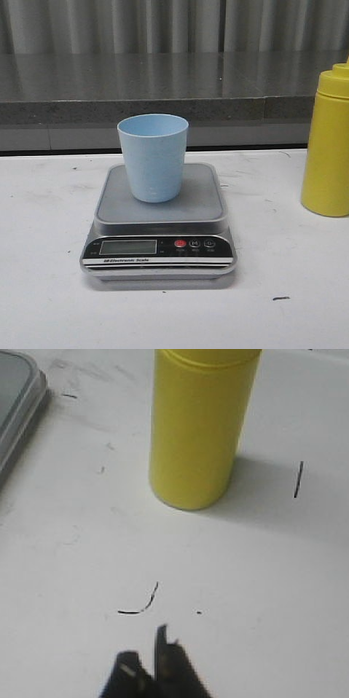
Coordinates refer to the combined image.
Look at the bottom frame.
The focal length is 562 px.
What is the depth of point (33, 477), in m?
0.452
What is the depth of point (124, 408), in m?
0.493
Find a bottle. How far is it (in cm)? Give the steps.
Location: (202, 405)
Endpoints: (155, 367), (249, 398)
Size in pixels = sqrt((249 - 155)**2 + (398 - 367)**2) = 99 px
Real size ~ 6.2 cm
Distance from the camera = focal length * real size / size in pixels = 562 * 6.2 / 99 = 35.2 cm
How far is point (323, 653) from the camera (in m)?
0.384
